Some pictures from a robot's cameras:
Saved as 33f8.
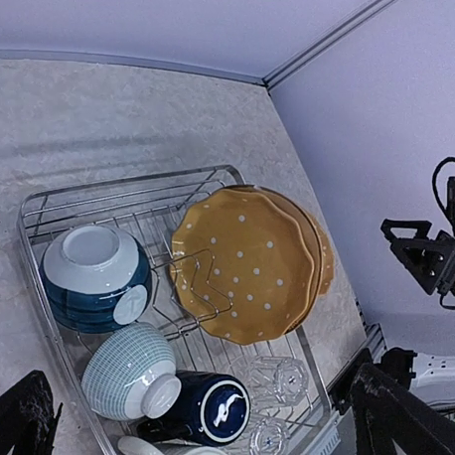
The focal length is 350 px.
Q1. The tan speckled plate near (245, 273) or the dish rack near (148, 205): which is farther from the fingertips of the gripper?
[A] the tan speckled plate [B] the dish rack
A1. [B] the dish rack

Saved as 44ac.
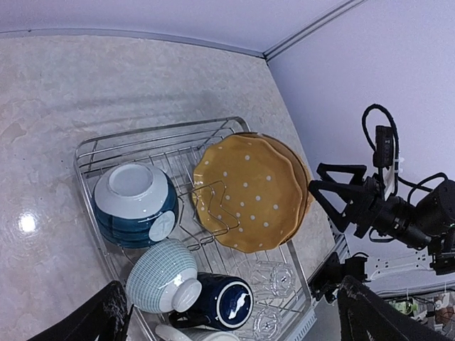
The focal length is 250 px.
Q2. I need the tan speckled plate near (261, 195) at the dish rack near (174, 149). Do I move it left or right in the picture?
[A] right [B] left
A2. [B] left

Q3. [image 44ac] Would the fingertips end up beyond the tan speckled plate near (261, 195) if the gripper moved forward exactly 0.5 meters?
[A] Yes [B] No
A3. [A] Yes

